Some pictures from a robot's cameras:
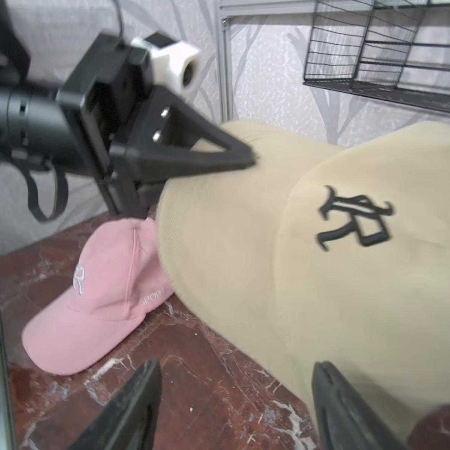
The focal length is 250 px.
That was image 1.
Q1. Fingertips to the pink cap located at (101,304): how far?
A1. 356 mm

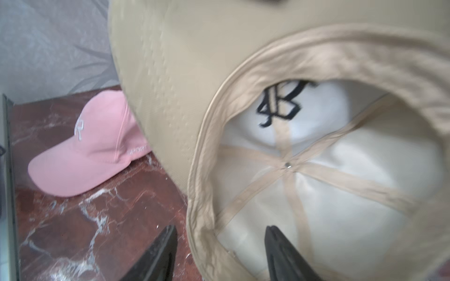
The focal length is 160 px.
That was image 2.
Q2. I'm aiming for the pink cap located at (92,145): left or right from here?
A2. Left

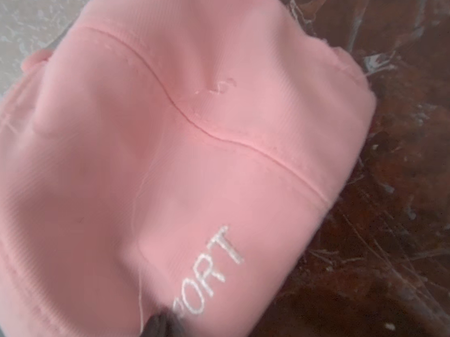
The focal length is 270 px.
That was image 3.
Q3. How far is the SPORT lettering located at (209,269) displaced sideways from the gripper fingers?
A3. Right: 5 mm

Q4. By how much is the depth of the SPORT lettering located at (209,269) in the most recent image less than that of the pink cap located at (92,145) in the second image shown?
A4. 230 mm

